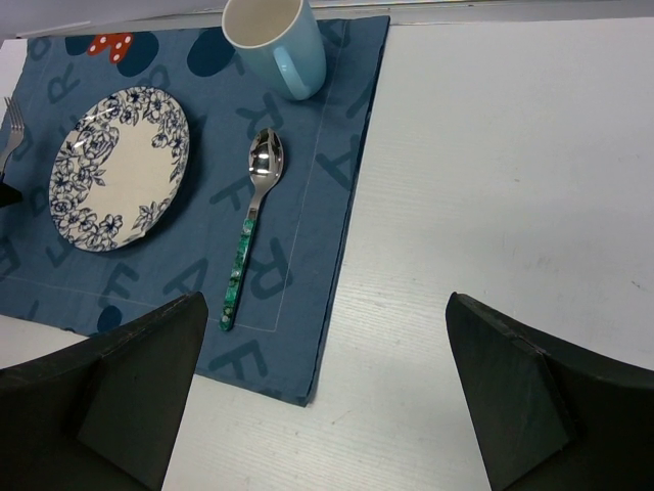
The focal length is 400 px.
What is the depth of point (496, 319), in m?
0.110
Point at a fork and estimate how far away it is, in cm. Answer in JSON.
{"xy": [16, 133], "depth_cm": 59.5}
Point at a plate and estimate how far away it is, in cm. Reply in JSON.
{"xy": [119, 168], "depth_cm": 50.0}
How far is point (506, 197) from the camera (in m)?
0.350
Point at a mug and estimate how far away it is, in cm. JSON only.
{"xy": [289, 65], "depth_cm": 34.7}
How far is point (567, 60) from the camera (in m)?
0.365
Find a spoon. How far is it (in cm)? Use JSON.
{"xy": [267, 152], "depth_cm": 41.5}
